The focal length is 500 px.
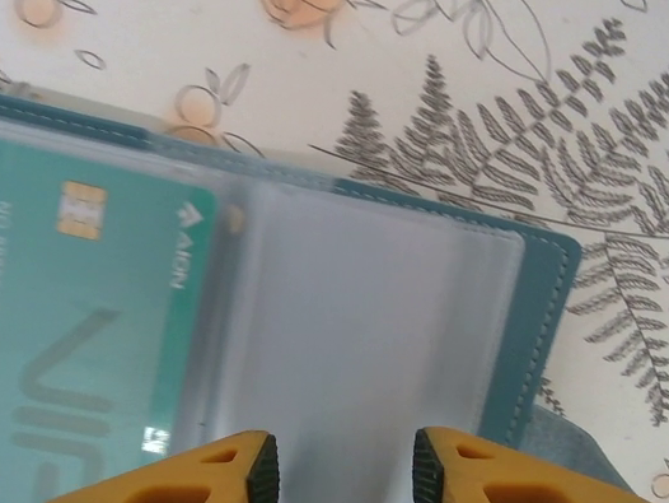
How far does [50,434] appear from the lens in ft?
0.37

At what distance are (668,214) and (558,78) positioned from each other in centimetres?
4.5

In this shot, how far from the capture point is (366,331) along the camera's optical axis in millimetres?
117

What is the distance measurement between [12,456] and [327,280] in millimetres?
83

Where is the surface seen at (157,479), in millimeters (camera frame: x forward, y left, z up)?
(70, 25, -33)

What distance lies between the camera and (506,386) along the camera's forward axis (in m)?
0.12

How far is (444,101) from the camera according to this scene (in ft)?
0.39

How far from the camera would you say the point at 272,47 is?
116 mm

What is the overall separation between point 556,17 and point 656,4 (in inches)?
0.99

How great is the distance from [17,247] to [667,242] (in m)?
0.15

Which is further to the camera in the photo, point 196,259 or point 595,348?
point 595,348

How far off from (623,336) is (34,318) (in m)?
0.14

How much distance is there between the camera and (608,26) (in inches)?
4.72

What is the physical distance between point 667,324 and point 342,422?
90 mm

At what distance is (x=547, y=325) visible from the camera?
0.12 m

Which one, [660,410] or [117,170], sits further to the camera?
[660,410]

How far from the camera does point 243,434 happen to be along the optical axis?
8.6cm

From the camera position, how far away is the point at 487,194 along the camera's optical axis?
12.3 centimetres

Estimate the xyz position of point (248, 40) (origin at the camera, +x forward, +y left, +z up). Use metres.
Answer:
(0.116, 0.019, 0.048)

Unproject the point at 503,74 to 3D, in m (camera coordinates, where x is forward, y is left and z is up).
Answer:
(0.120, -0.040, 0.042)
